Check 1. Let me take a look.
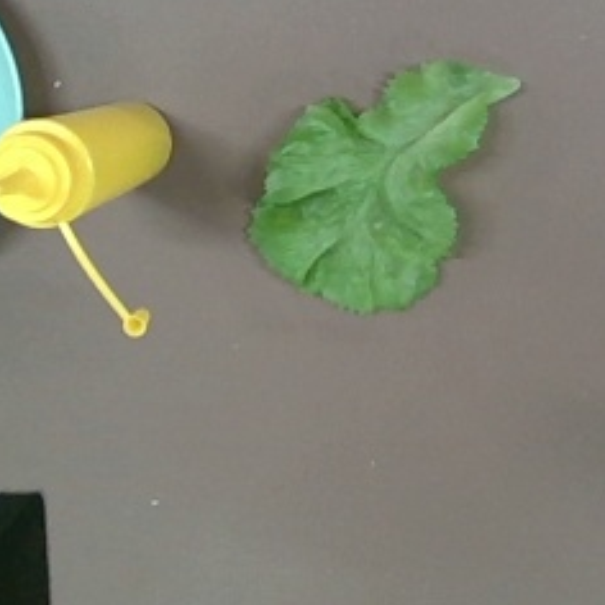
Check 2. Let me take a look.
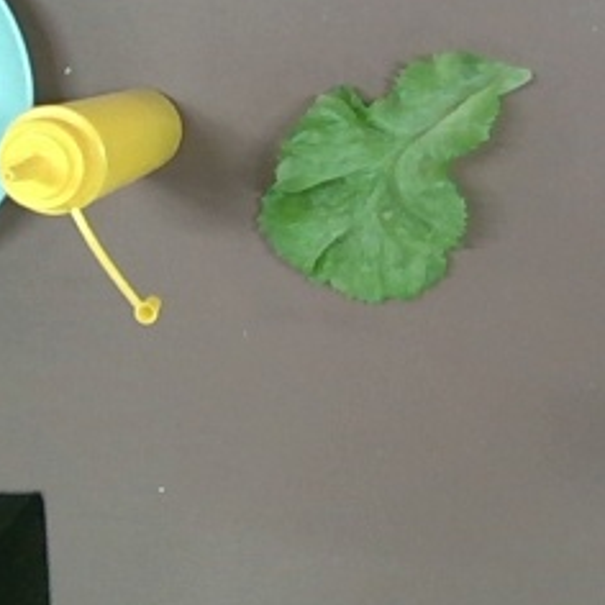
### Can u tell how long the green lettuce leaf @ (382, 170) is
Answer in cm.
14.1 cm

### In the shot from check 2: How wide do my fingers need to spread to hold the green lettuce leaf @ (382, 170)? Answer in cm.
9.8 cm

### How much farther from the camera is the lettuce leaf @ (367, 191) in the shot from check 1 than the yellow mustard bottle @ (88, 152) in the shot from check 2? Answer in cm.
13.1 cm

